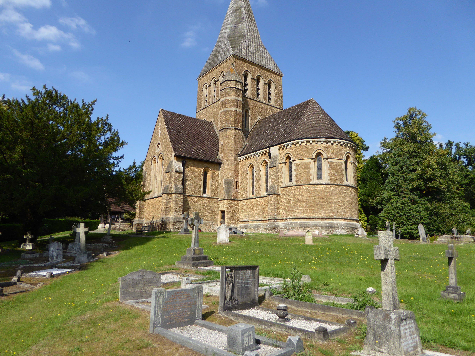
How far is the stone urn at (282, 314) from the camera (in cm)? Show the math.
Endpoints: (282, 304), (282, 322)
Actual size ≈ 35.2 cm
Apparent size = 322 − 304 = 18 px
Focal length ≈ 340 px
Depth = focal length × actual size ÷ apparent size = 340 × 35.2 ÷ 18 = 664.9 cm
